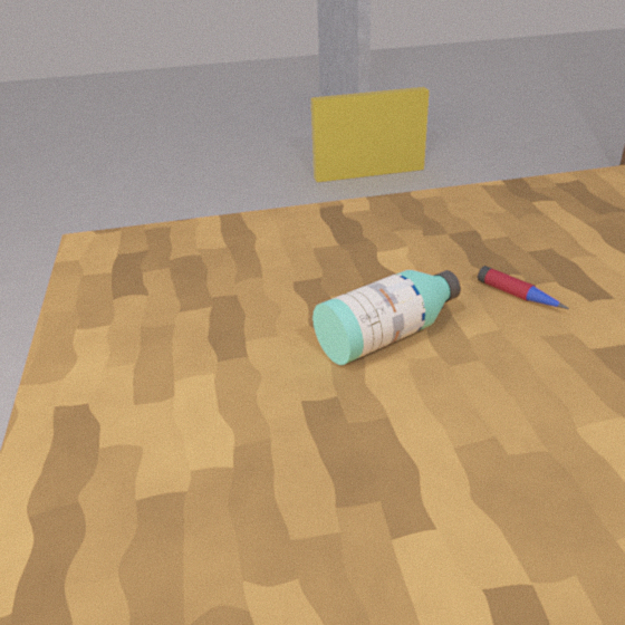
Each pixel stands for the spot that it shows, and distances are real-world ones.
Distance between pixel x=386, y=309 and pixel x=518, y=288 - 17.1 cm
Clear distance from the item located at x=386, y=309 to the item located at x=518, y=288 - 6.0 cm
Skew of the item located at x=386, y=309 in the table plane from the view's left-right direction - 33 deg
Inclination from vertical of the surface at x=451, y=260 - 90 deg
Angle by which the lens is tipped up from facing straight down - 56 deg
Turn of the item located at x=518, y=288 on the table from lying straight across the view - 47 deg
